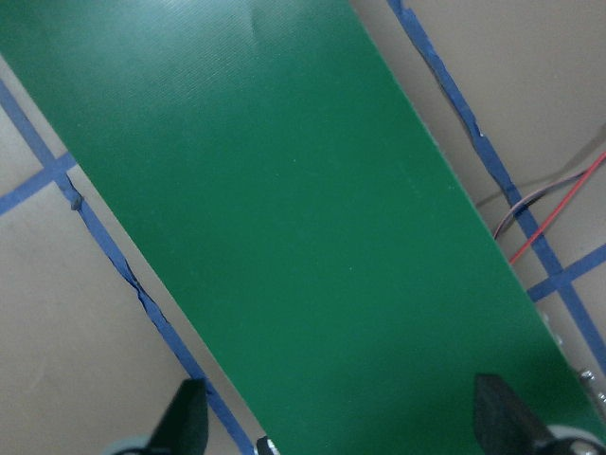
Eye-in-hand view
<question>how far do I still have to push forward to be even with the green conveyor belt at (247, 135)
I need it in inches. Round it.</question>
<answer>2</answer>
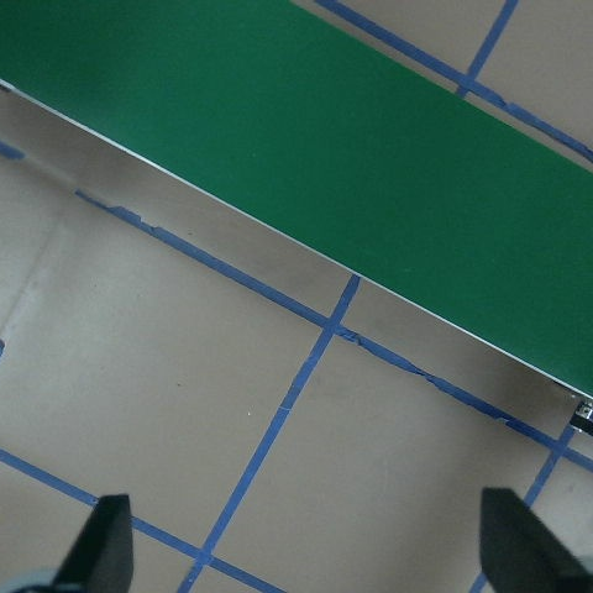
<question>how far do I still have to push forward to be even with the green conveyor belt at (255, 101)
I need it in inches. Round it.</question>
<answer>11</answer>
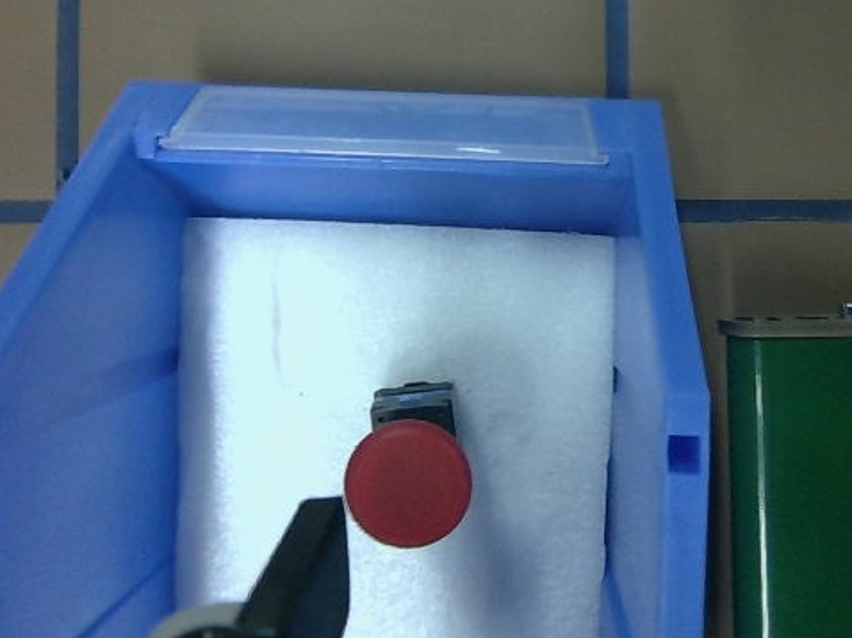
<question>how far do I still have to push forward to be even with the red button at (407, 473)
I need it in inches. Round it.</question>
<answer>3</answer>
